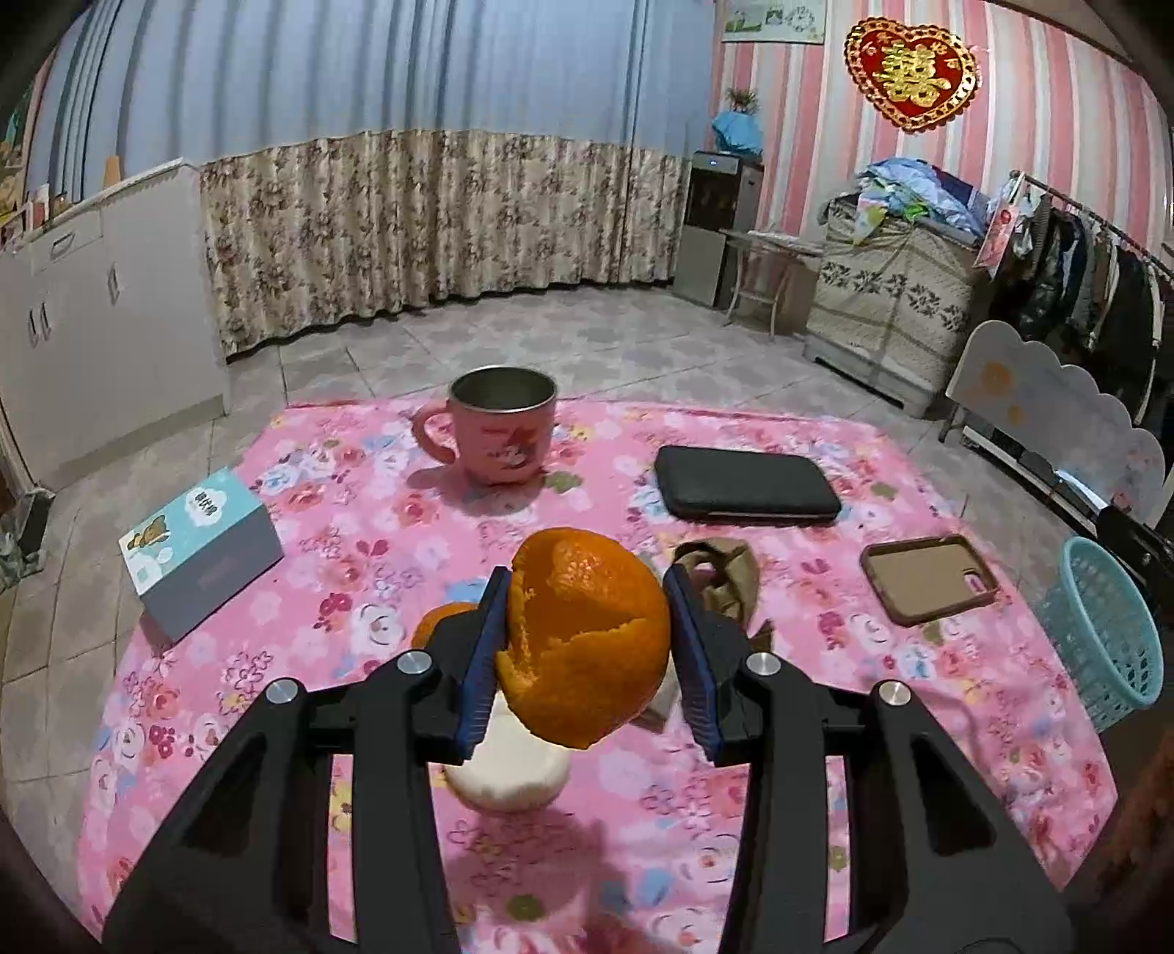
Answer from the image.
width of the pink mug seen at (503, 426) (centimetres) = 9.6
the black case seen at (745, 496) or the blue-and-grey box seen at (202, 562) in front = blue-and-grey box
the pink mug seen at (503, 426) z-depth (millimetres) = 297
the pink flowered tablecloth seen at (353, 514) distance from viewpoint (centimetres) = 29.6
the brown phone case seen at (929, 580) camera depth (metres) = 0.280
